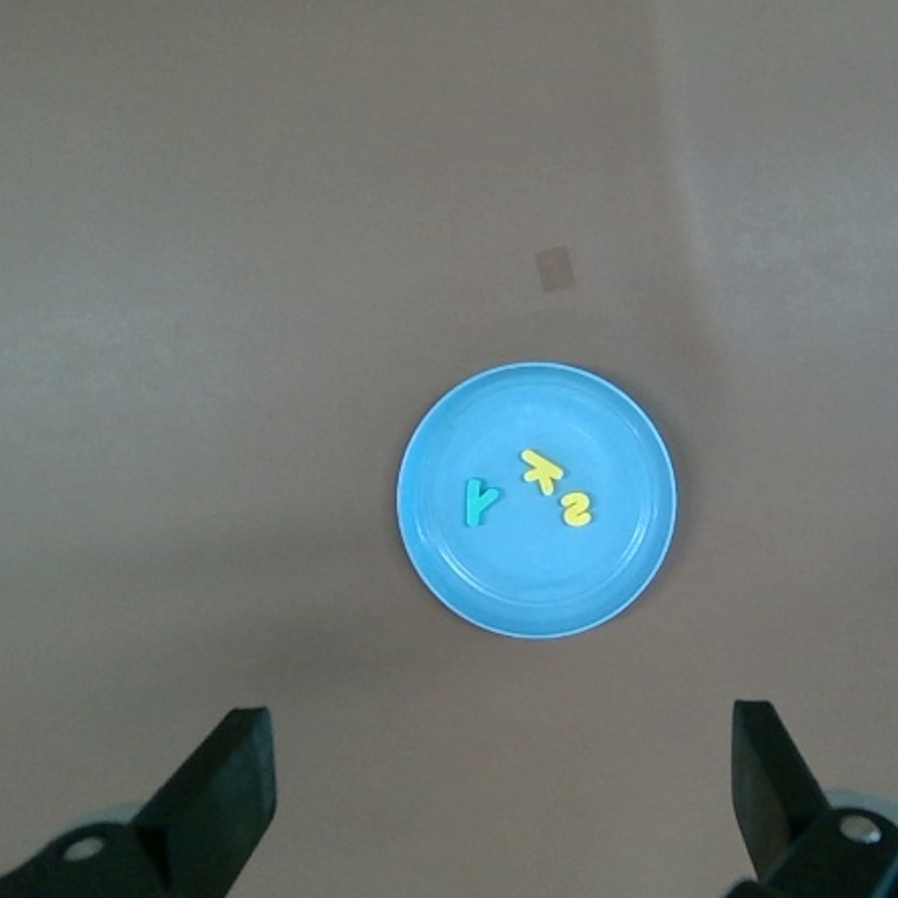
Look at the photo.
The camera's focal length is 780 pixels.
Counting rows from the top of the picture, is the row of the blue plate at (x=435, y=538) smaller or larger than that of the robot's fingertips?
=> smaller
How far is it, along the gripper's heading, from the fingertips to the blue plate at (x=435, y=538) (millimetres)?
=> 399
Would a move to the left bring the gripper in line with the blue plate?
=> yes
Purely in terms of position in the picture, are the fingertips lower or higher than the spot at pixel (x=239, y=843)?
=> higher
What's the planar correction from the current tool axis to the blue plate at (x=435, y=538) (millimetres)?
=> left 78; down 55
